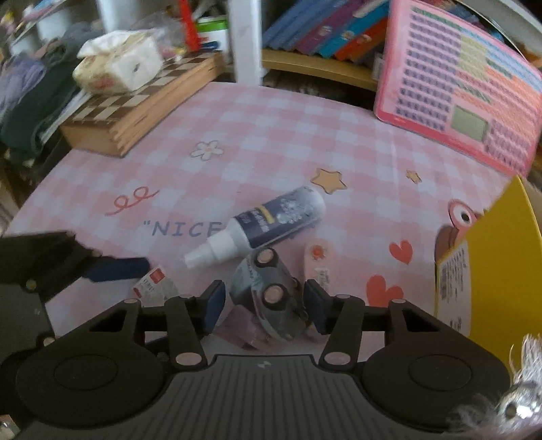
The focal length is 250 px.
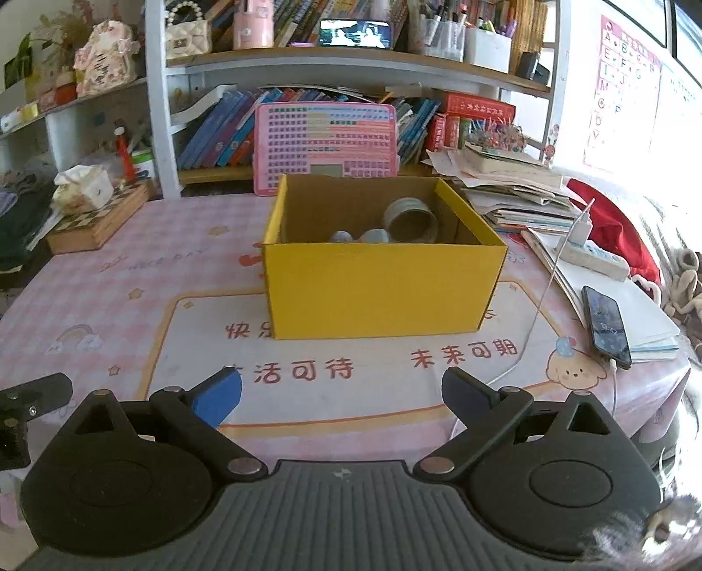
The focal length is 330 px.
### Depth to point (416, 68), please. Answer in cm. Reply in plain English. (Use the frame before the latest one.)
Along the camera's viewing axis, point (416, 68) is 25.9 cm out.

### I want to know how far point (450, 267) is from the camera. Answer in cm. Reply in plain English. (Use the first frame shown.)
The distance from the camera to point (450, 267) comes out to 16.2 cm.

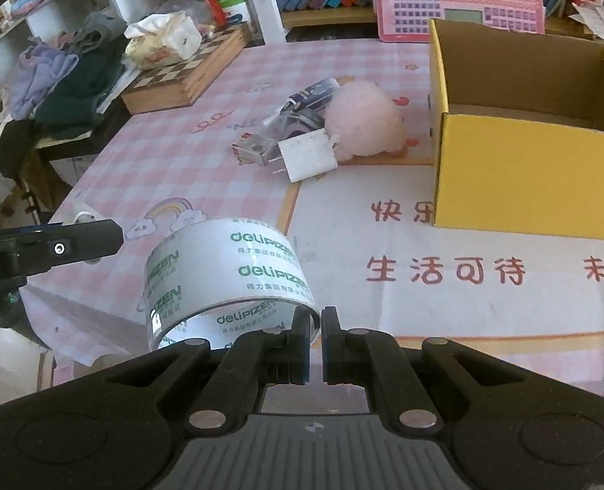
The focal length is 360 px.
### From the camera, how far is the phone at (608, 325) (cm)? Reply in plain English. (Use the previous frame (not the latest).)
The range from the camera to the phone at (608, 325) is 34.8 cm.

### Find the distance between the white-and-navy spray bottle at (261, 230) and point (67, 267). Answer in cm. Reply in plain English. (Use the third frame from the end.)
The white-and-navy spray bottle at (261, 230) and point (67, 267) are 13.5 cm apart.

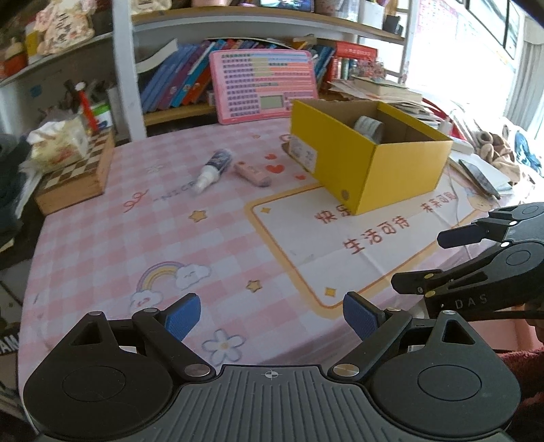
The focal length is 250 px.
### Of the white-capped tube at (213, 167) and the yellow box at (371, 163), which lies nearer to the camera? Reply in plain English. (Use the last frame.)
The white-capped tube at (213, 167) and the yellow box at (371, 163) differ in depth, and the closer of them is the yellow box.

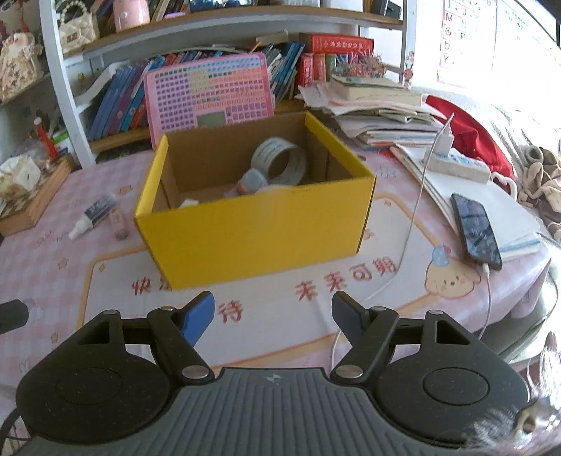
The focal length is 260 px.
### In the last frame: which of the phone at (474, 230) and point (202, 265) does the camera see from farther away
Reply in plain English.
Between the phone at (474, 230) and point (202, 265), the object deeper in the scene is the phone at (474, 230).

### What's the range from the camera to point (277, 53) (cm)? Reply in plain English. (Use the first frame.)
From the lens, point (277, 53) is about 38.2 cm away.

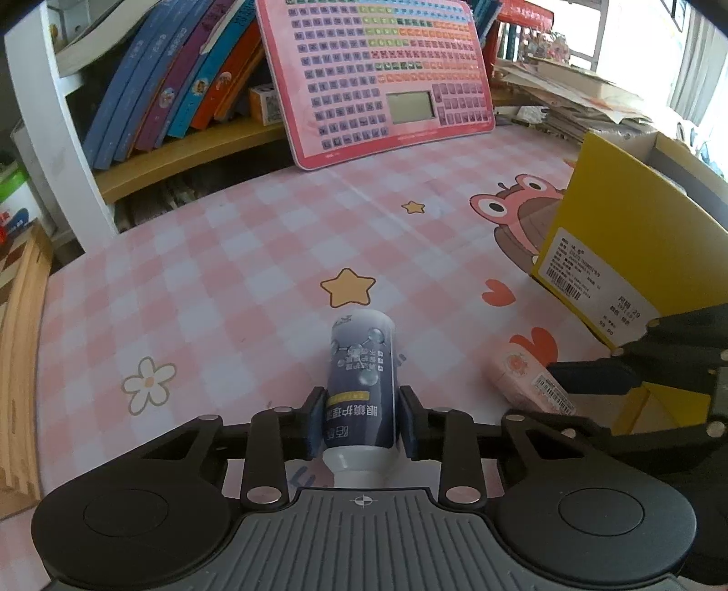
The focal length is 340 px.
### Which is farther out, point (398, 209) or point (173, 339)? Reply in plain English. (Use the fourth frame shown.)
From the camera's viewpoint, the farther of point (398, 209) and point (173, 339) is point (398, 209).

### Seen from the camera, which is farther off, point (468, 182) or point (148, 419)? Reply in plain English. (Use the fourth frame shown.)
Measured from the camera, the farther of point (468, 182) and point (148, 419) is point (468, 182).

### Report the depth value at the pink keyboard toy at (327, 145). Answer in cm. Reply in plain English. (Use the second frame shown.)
From the lens, the pink keyboard toy at (327, 145) is about 66.7 cm away.

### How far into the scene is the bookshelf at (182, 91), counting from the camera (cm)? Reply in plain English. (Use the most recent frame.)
The photo places the bookshelf at (182, 91) at a depth of 27.1 cm.

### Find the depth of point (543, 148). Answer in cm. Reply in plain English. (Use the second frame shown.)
Point (543, 148) is at a depth of 66.6 cm.

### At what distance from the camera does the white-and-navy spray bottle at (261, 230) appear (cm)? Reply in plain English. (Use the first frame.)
Seen from the camera, the white-and-navy spray bottle at (261, 230) lies at a depth of 18.0 cm.

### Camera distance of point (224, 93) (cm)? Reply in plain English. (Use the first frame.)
The range from the camera to point (224, 93) is 36.4 cm.

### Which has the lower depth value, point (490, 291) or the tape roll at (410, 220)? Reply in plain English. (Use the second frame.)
Of point (490, 291) and the tape roll at (410, 220), the one in front from the camera's view is point (490, 291).

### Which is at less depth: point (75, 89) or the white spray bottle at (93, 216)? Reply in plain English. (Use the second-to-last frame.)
Checking point (75, 89) against the white spray bottle at (93, 216), the one with less depth is the white spray bottle at (93, 216).

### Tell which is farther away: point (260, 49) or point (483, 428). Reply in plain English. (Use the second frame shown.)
Between point (260, 49) and point (483, 428), the object deeper in the scene is point (260, 49).

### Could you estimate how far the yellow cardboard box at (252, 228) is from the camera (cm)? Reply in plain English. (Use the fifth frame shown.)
The yellow cardboard box at (252, 228) has a depth from the camera of 25.5 cm.

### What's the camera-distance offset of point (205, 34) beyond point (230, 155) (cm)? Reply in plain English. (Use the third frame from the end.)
Measured from the camera, point (205, 34) sits behind point (230, 155) by 18.5 cm.

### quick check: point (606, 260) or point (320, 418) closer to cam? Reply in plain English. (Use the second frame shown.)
In the depth comparison of point (606, 260) and point (320, 418), the closer one is point (320, 418).

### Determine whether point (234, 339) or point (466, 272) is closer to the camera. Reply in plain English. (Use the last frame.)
Between point (234, 339) and point (466, 272), the lens is nearest to point (234, 339).

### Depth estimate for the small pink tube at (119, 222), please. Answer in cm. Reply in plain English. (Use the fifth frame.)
Along the camera's viewing axis, the small pink tube at (119, 222) is 37.2 cm out.

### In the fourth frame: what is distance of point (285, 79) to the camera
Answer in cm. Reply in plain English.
From where the picture was taken, point (285, 79) is about 63.5 cm away.

